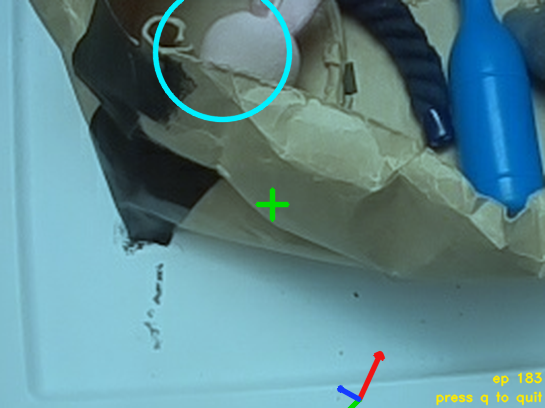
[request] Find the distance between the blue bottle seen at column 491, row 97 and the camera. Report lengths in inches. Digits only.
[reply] 10
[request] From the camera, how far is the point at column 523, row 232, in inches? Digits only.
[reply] 7
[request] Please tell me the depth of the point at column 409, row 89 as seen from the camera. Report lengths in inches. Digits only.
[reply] 10
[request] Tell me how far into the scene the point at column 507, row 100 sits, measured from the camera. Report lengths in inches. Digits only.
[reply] 10
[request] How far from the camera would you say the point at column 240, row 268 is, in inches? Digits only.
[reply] 11
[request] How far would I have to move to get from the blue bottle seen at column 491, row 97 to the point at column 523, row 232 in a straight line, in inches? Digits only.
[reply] 3
